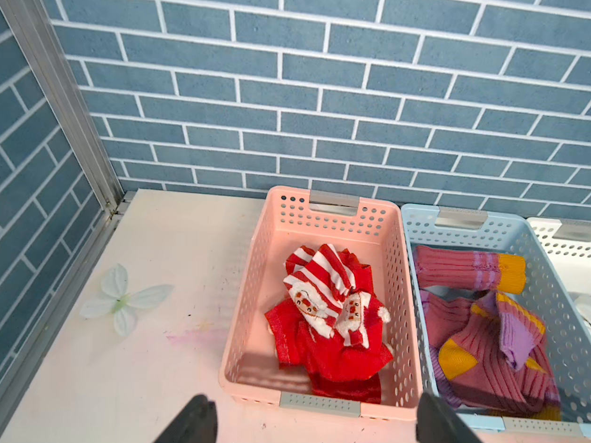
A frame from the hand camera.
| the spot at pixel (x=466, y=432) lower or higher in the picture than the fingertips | lower |
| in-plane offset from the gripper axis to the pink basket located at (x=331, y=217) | 2.2 cm to the right, 15.6 cm down |
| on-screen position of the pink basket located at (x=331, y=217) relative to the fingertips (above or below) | above |
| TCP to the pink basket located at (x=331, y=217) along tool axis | 41.2 cm |
